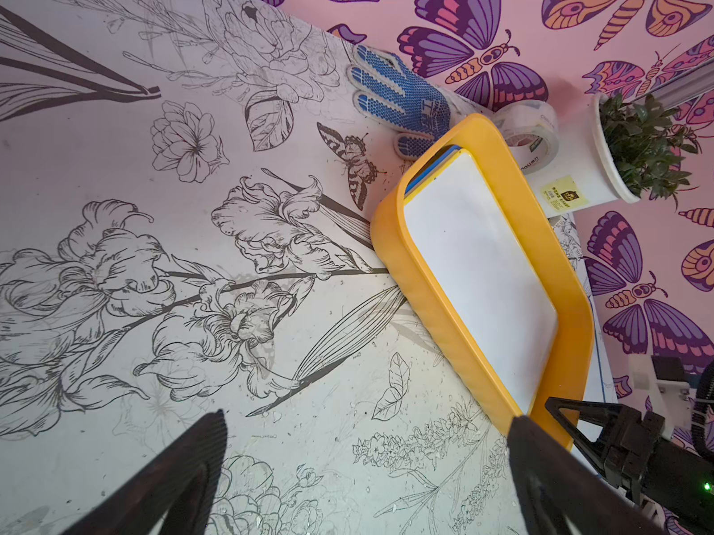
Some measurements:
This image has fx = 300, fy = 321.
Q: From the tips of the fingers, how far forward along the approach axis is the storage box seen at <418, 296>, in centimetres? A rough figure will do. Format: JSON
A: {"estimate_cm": 19}
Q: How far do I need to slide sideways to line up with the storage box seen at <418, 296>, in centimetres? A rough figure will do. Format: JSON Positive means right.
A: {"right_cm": 5}
